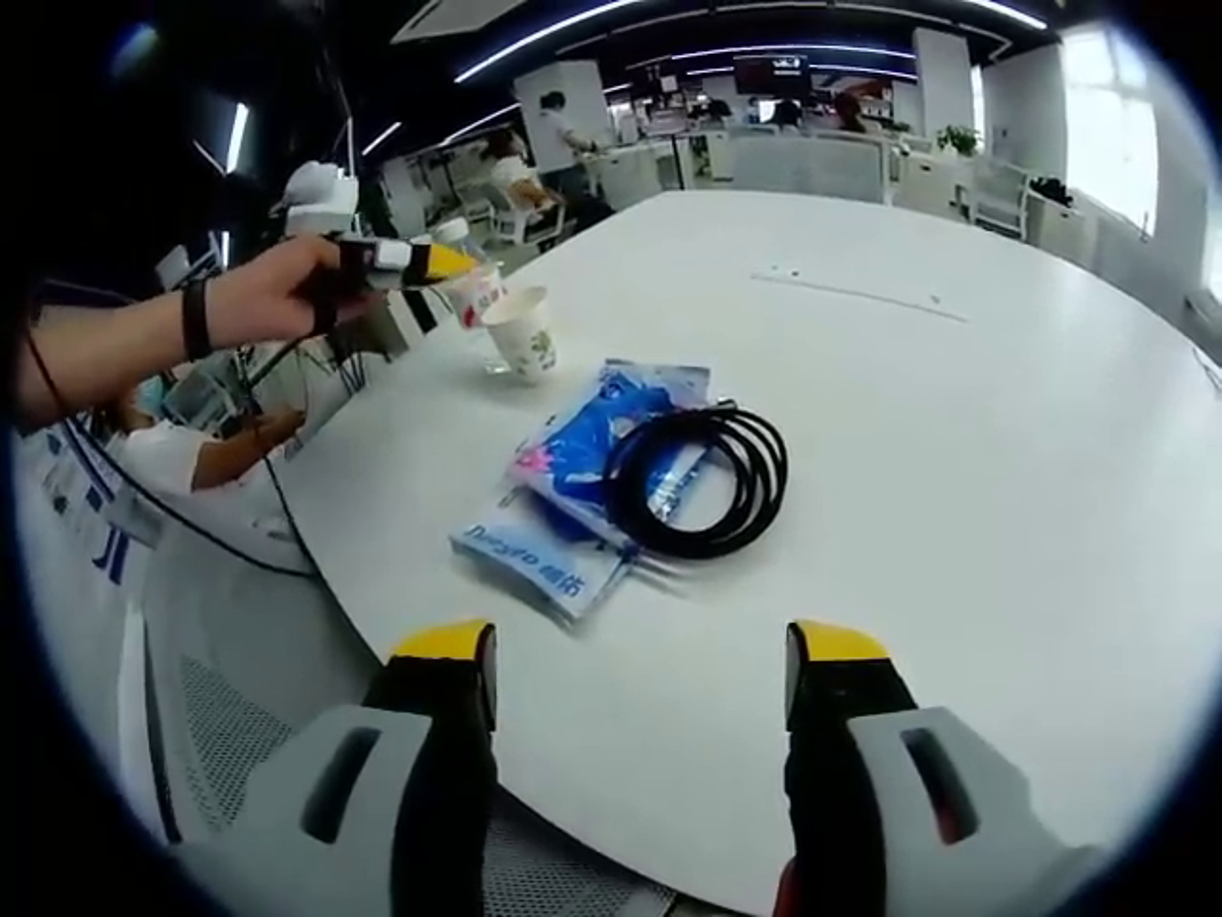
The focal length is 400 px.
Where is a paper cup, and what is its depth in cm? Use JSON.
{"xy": [516, 319], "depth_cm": 33.7}
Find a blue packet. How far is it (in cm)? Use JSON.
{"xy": [562, 459], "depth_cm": 28.3}
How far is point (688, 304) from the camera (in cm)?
45.5
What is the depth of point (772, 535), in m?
0.23
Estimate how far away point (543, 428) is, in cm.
32.0
